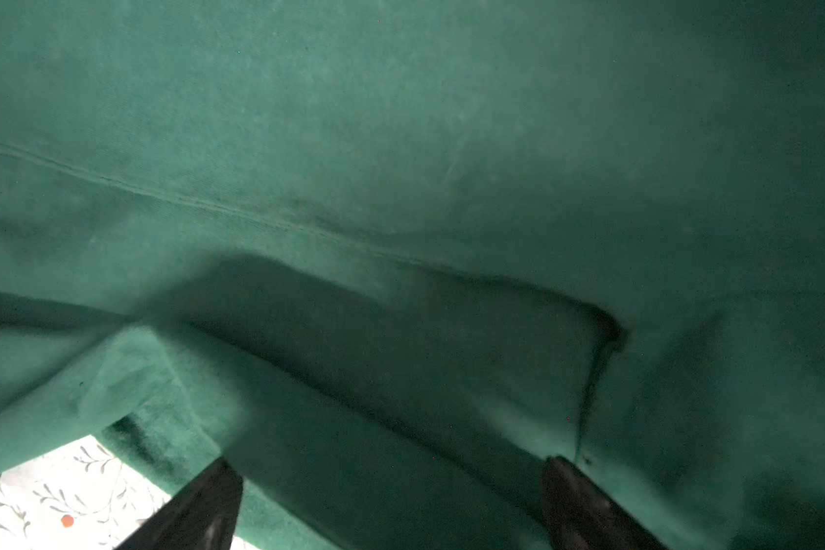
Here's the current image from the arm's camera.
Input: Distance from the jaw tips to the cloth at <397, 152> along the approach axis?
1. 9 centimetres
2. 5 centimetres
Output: 2.
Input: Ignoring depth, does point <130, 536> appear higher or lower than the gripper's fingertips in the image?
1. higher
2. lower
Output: 2.
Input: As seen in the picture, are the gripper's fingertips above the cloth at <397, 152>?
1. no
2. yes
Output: 1.
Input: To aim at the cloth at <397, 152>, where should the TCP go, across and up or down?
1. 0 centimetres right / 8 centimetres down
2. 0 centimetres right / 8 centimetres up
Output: 2.
